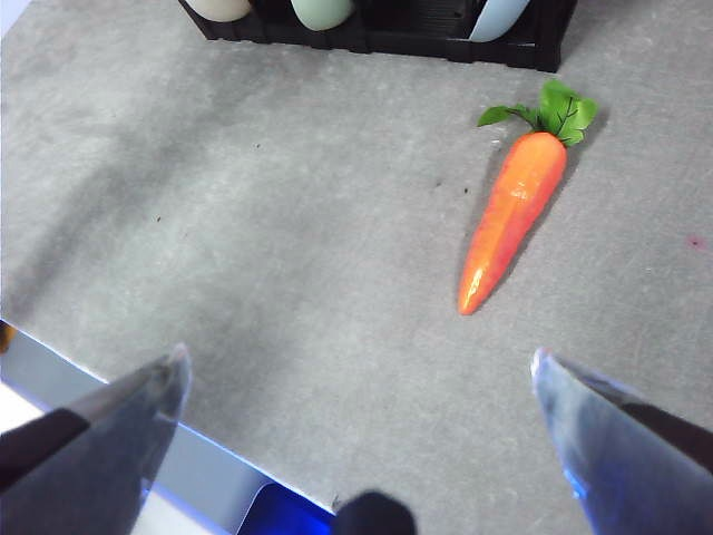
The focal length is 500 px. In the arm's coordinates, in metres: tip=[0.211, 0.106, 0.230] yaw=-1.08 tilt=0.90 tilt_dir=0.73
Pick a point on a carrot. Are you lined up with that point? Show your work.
Carrot: pixel (513, 217)
Where the gripper would land, going straight down: (460, 466)
Gap right in the image ≈ 0.053 m
Gap up in the image ≈ 0.155 m
Image right, in the arm's axes = (cos(yaw), sin(yaw)) = (cos(-1.08), sin(-1.08)) = (0.471, -0.882)
Image up, in the arm's axes = (-sin(yaw), cos(yaw)) = (0.882, 0.471)
Move = gap right × image right + gap up × image up = 0.053 × (0.471, -0.882) + 0.155 × (0.882, 0.471) = (0.162, 0.026) m
Target = tip + move = (0.211, 0.106) + (0.162, 0.026) = (0.373, 0.132) m
Length of the move = √(0.162² + 0.026²) = 0.164 m
Lined up (within 0.02 m)? 0.164 ≥ 0.02, so no
